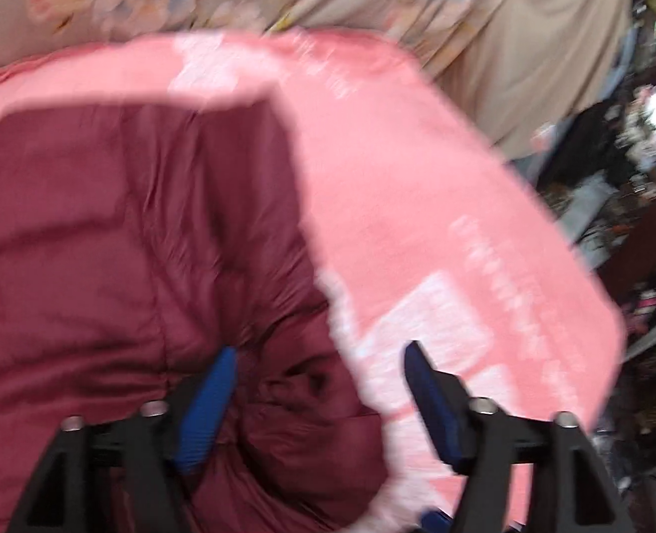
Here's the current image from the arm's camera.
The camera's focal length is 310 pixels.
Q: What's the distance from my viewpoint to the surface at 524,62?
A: Close to 60 centimetres.
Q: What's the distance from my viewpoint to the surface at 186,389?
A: I'd estimate 8 centimetres.
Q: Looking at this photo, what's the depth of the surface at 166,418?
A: About 6 centimetres.
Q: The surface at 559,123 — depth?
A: The depth is 75 centimetres.
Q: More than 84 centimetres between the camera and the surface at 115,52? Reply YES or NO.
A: NO
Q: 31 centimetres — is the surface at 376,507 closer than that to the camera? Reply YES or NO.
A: YES
